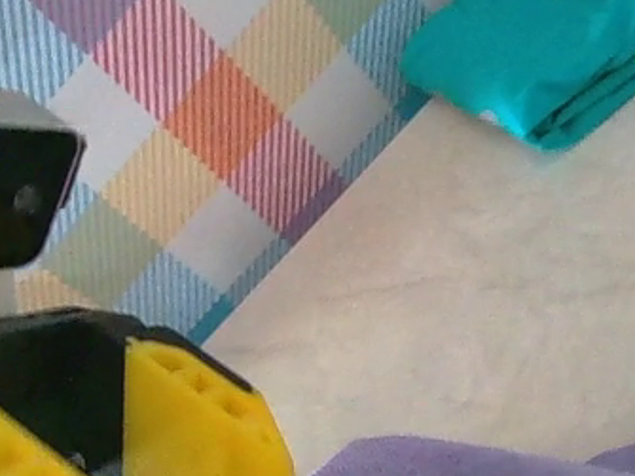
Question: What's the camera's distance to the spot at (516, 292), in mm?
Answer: 516 mm

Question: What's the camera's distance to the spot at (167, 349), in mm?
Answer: 215 mm

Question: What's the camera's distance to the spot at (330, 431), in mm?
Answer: 539 mm

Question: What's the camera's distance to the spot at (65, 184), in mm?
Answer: 191 mm

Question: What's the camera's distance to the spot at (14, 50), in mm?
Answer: 605 mm

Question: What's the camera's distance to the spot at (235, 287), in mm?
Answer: 777 mm

